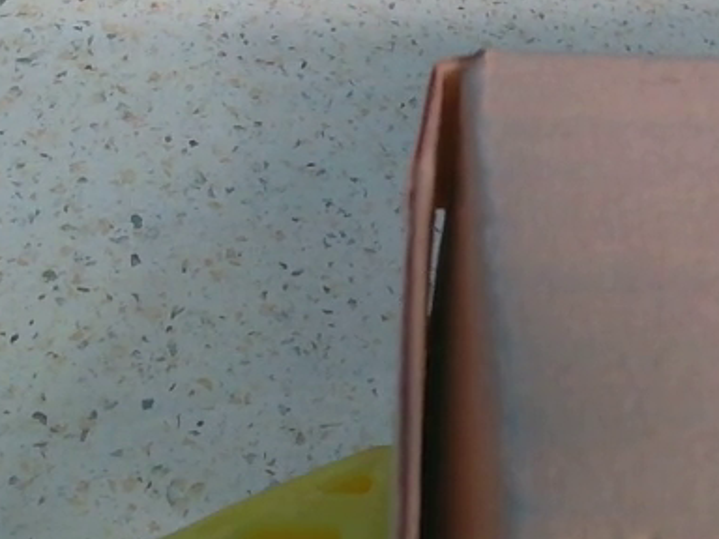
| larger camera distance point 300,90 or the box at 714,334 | Point 300,90. |
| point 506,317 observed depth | 4.6 cm. |
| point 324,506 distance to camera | 7.6 cm. |
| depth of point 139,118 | 22.4 cm. |
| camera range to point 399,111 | 23.5 cm. |
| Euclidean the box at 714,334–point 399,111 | 19.8 cm. |
